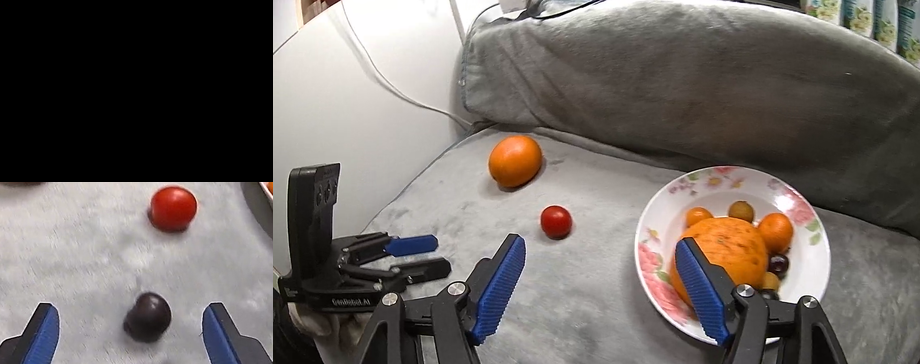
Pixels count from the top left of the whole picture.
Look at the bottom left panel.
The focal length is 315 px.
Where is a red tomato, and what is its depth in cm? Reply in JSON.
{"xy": [172, 208], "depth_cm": 21.3}
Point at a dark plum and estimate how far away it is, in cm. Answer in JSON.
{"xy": [148, 317], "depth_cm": 15.6}
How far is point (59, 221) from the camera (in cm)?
20.3
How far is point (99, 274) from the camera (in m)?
0.185
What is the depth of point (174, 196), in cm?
21.5
